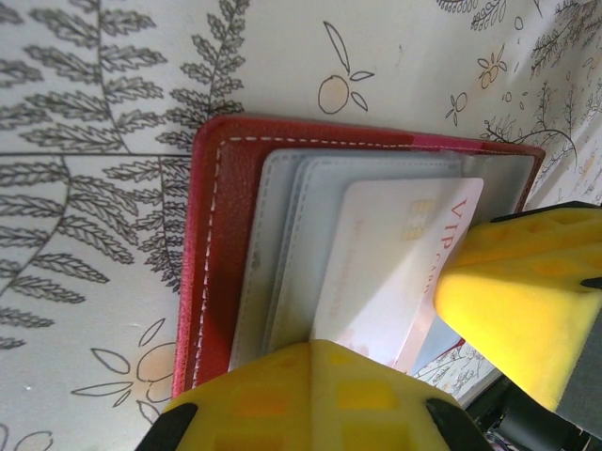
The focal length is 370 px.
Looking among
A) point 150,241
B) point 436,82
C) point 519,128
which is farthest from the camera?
point 519,128

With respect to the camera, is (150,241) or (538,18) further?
(538,18)

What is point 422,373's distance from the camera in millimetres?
197

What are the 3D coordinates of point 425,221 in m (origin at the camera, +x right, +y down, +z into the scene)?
(0.034, -0.001, 0.103)

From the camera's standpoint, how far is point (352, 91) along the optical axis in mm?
79

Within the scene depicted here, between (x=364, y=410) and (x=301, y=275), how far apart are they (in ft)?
0.098

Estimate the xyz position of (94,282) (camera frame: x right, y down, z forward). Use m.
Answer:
(-0.035, 0.009, 0.061)

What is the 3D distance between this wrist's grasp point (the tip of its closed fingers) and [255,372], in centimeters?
2.3

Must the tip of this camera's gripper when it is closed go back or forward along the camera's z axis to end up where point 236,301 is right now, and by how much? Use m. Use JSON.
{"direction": "back", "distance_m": 0.019}

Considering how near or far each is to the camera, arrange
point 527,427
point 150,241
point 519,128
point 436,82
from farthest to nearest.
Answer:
point 527,427 → point 519,128 → point 436,82 → point 150,241

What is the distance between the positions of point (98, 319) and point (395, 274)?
7.5 centimetres

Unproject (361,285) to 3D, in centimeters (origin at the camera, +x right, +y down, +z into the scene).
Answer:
(1.5, 1.6, 9.7)

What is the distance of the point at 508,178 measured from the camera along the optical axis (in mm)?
144

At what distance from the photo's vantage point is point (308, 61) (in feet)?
0.226

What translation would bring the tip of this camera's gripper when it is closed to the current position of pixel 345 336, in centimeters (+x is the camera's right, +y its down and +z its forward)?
(1.0, -0.3, 0.9)

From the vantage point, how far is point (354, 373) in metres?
0.073

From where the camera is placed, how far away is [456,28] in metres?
0.093

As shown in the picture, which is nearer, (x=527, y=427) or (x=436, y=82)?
(x=436, y=82)

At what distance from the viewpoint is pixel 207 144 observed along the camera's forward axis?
2.32 inches

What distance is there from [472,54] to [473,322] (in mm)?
78

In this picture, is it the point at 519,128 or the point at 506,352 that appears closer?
the point at 506,352

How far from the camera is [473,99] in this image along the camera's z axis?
4.40 inches

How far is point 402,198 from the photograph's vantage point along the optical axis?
0.092 metres

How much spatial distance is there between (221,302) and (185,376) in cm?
1.9

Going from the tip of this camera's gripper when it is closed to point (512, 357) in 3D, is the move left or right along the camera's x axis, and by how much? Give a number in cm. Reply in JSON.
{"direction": "right", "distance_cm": 5.6}

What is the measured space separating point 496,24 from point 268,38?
0.077 m

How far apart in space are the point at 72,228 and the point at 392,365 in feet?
0.369
